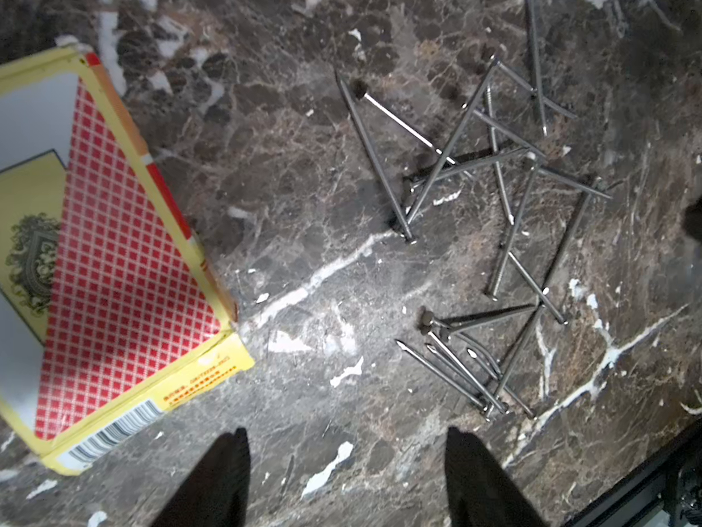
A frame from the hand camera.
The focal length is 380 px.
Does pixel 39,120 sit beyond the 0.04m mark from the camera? Yep.
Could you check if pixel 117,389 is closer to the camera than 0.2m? Yep.
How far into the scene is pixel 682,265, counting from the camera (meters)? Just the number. 0.30
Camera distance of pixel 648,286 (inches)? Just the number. 11
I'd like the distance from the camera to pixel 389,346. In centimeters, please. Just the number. 19
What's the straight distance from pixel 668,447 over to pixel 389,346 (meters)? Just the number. 0.33
